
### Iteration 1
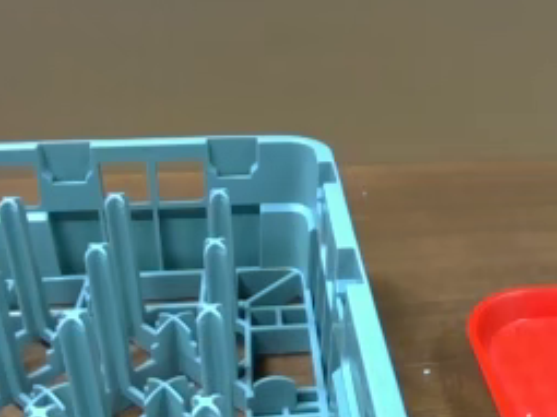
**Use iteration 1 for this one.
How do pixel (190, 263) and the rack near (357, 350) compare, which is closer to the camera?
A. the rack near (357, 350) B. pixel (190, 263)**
A

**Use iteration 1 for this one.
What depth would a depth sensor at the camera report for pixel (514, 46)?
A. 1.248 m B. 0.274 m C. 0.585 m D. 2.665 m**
C


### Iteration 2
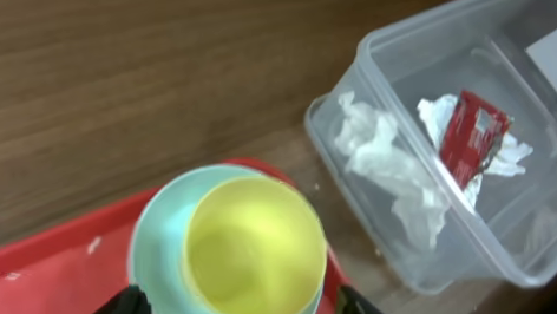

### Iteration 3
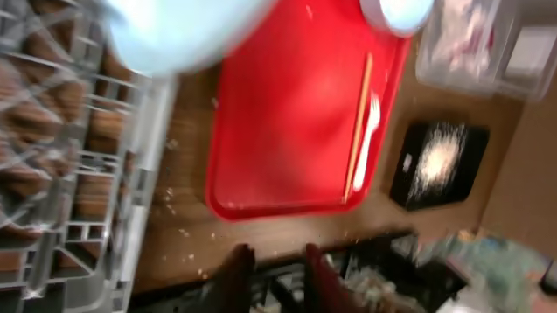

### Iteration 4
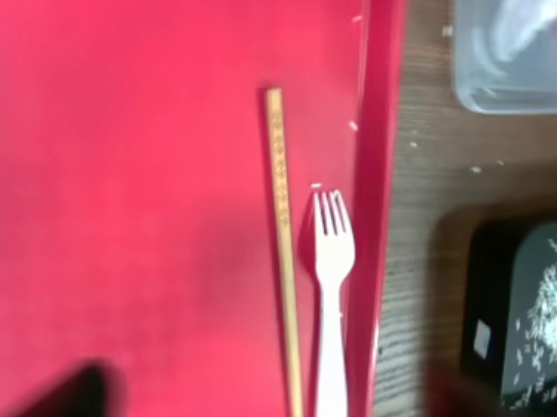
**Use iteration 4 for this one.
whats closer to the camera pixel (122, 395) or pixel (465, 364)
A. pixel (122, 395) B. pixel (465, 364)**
A

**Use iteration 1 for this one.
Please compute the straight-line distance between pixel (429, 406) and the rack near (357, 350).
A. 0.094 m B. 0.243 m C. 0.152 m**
C

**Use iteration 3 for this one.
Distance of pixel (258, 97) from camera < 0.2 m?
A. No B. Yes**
A

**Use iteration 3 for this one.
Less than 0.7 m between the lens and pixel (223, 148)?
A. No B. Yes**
B

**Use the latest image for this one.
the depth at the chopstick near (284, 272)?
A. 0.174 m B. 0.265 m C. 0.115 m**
B

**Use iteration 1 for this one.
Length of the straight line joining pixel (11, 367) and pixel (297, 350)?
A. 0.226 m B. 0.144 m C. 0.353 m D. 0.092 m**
B

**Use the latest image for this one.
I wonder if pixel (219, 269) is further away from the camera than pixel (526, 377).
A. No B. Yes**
A

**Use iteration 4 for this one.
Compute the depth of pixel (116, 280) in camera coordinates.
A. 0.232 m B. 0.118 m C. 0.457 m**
A

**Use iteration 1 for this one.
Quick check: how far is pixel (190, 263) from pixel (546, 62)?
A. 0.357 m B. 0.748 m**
A

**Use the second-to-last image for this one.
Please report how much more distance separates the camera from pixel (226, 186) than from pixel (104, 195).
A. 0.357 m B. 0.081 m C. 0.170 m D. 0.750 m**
B

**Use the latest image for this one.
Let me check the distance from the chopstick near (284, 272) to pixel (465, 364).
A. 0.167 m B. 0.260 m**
A

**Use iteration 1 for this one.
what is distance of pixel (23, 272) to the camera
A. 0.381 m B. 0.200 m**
A

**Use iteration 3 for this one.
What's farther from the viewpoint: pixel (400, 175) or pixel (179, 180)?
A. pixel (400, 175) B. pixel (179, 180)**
A

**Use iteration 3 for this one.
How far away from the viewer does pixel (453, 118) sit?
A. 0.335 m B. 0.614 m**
B

